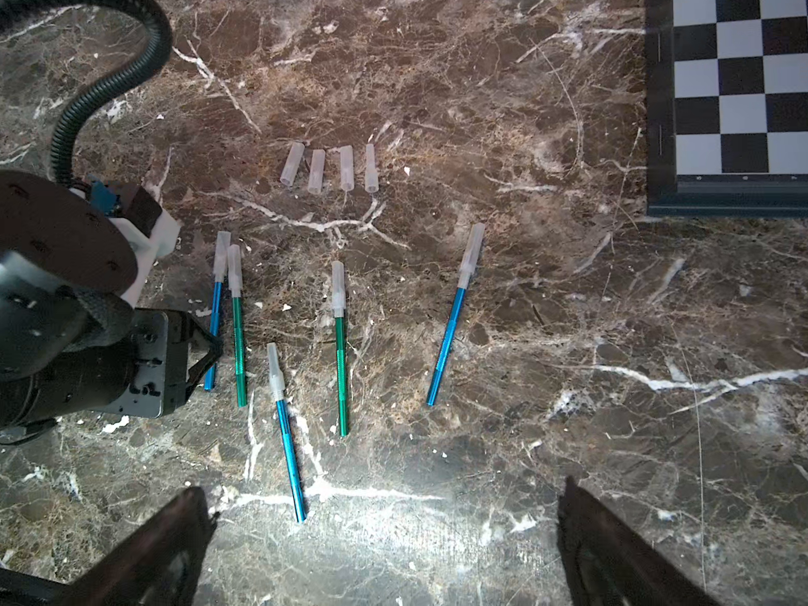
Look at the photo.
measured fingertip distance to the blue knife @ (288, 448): 0.228 metres.
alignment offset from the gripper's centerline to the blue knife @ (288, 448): 0.080 metres left / 0.149 metres down.
